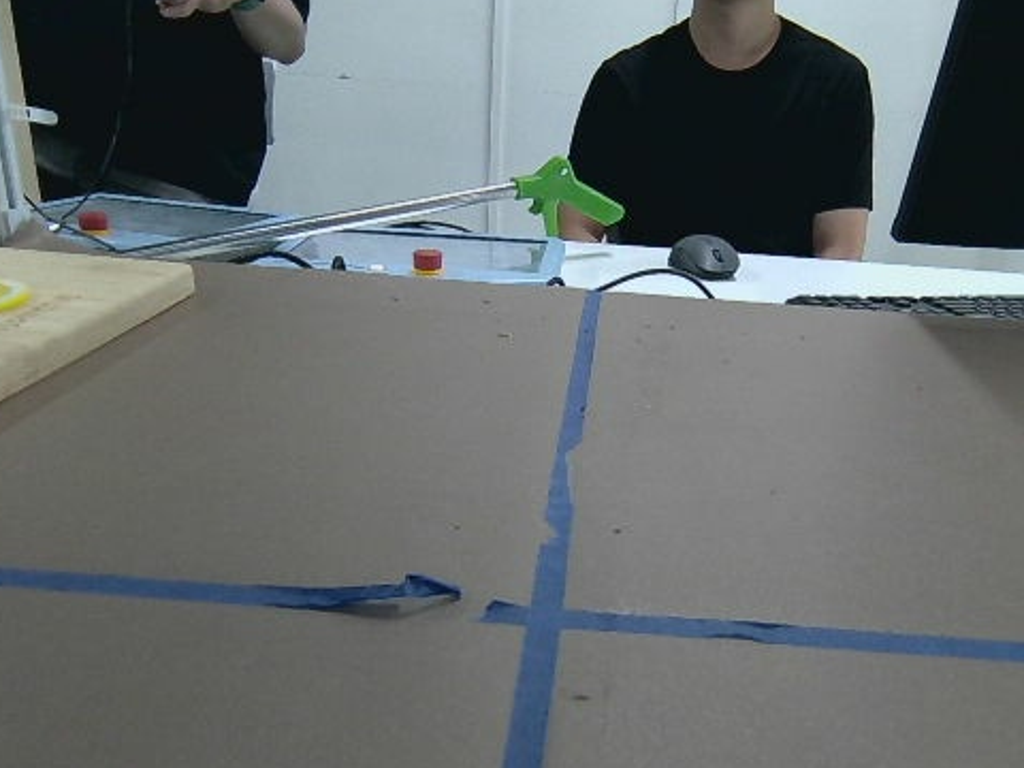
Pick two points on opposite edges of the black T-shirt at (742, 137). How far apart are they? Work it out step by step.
Physical size ≈ 46.7 cm
Edge pixels: (572, 137), (871, 137)
Apparent size = 871 - 572 = 299 px
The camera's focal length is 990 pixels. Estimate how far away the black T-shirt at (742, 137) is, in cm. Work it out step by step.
Depth = focal length × physical size / apparent size = 990 × 46.7 / 299 = 154.6 cm
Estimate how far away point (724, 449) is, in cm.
41.9
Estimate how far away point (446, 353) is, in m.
0.511
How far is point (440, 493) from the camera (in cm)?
36.2
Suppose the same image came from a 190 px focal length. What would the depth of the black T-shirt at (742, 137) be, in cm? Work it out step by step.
Depth = focal length × physical size / apparent size = 190 × 46.7 / 299 = 29.7 cm
